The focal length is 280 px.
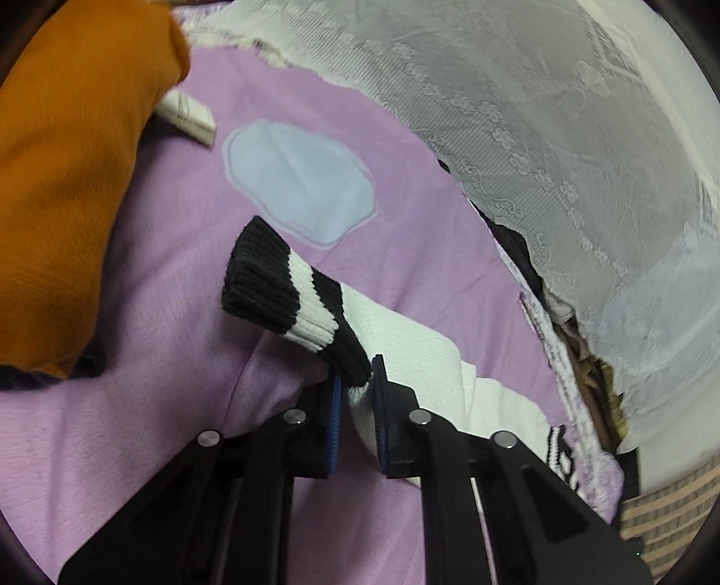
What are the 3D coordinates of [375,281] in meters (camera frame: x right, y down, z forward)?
(0.014, -0.011, 0.201)

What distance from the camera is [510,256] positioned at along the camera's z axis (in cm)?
56.1

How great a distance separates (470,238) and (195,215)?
0.353 m

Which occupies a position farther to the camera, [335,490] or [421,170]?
[421,170]

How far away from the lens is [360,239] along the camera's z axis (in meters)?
0.216

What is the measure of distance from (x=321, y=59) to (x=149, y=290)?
608 mm

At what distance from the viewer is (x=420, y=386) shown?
164mm

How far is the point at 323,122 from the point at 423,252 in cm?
20.9

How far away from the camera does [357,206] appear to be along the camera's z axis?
0.785 ft

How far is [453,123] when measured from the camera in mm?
479

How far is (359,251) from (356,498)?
16.5cm

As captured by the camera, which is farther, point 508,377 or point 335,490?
point 508,377

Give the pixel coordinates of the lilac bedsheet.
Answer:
(180,315)

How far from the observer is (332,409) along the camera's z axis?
0.081 m

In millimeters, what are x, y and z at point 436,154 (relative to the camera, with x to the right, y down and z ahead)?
(176, -314, 538)

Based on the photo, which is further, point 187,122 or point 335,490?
point 187,122

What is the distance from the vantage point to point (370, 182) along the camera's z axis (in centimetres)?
28.1

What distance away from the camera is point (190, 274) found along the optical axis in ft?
0.390

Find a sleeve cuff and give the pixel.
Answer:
(279, 288)
